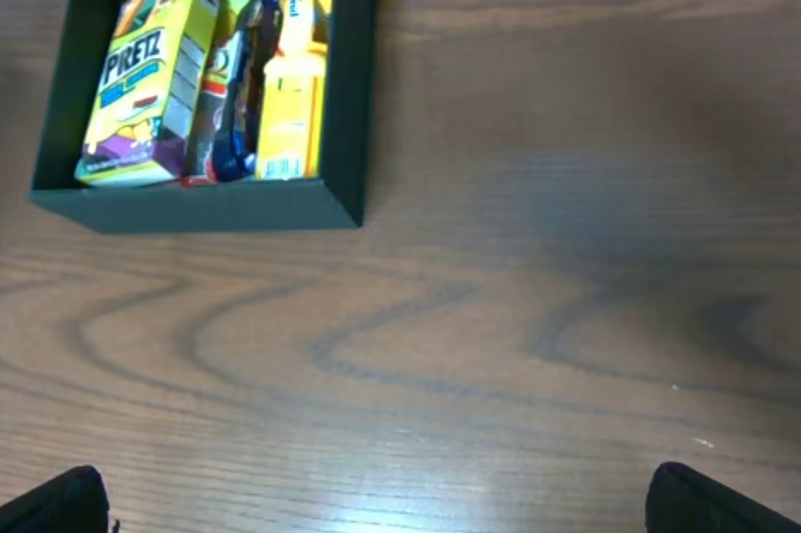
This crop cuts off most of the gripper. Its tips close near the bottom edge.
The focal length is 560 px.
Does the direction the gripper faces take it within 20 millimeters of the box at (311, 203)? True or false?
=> false
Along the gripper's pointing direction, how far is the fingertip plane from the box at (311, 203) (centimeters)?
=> 26.1 centimeters
